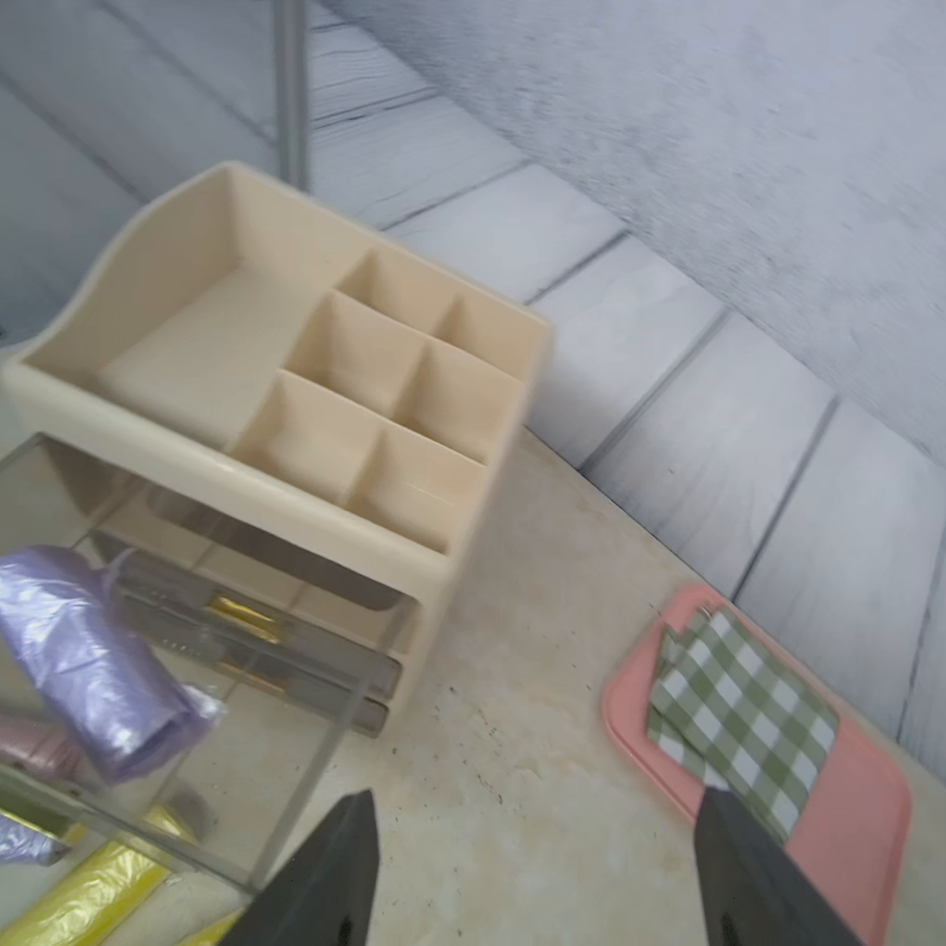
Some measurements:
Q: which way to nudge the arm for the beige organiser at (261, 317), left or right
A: left
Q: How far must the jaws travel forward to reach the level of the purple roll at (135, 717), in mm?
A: 94 millimeters
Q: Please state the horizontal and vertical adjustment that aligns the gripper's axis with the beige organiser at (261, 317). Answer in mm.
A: 156 millimeters left, then 42 millimeters up
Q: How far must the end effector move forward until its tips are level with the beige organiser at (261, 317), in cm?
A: 23.7 centimeters
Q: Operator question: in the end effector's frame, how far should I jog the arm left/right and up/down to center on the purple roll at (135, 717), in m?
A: 0.169 meters left, then 0.083 meters down
